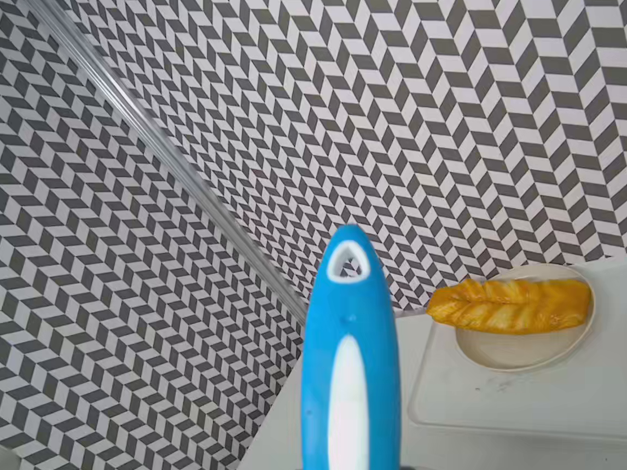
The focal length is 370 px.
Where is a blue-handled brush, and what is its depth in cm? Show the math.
Location: (350, 372)
Edge pixels: (302, 405), (399, 405)
Apparent size = 399 - 302 = 97 px
True size ≈ 2.0 cm
Distance from the camera = focal length * true size / apparent size = 370 * 2.0 / 97 = 7.6 cm
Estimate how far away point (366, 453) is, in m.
0.073
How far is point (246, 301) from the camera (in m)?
0.845
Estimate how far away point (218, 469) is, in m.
0.733
